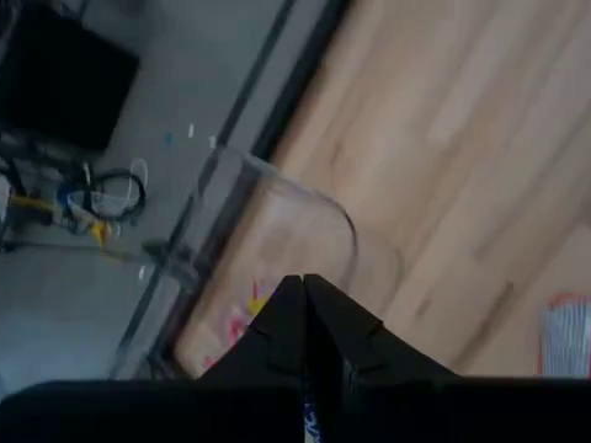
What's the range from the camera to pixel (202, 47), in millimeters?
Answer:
Pixel (202, 47) sits about 1875 millimeters away.
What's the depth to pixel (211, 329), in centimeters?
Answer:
41.9 centimeters or so.
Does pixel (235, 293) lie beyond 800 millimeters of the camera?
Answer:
no
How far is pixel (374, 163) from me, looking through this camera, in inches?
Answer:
Roughly 13.7 inches.
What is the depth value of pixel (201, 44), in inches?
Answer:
That's 74.2 inches.
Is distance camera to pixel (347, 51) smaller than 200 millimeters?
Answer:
no
